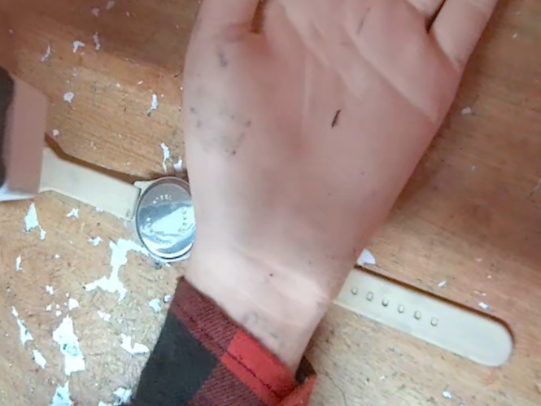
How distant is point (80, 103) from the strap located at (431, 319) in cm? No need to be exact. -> The distance is about 17 centimetres.
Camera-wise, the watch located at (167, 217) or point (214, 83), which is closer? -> It looks like point (214, 83) is nearer.
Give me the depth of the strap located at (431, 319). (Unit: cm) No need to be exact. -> I'd say 20 centimetres.
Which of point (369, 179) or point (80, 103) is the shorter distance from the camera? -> point (369, 179)
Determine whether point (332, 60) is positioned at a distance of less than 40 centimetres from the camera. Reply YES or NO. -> YES.
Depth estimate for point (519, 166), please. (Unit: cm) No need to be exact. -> It's roughly 19 centimetres from the lens.
